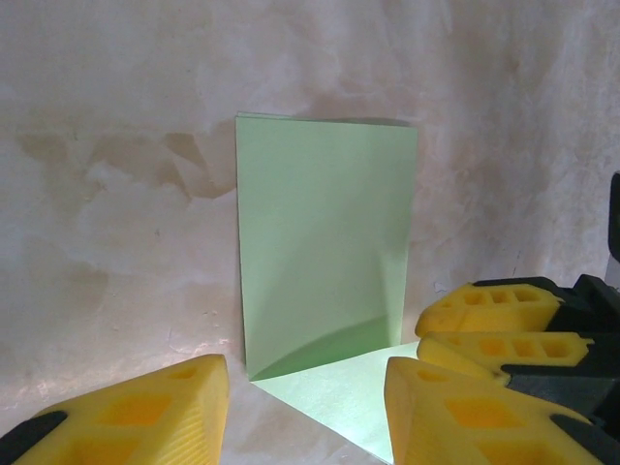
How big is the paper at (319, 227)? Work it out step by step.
Actual size: about 12.3 cm
Edge pixels: (307, 400), (327, 122)
Size in pixels = sqrt((327 - 307)^2 + (400 - 122)^2) = 279 px
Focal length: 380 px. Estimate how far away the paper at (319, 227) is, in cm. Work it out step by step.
Depth = focal length * actual size / size in pixels = 380 * 12.3 / 279 = 16.8 cm
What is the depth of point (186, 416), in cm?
6.5
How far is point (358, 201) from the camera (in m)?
0.174
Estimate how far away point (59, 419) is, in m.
0.062
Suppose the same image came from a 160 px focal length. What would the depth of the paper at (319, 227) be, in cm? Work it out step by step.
Depth = focal length * actual size / size in pixels = 160 * 12.3 / 279 = 7.1 cm
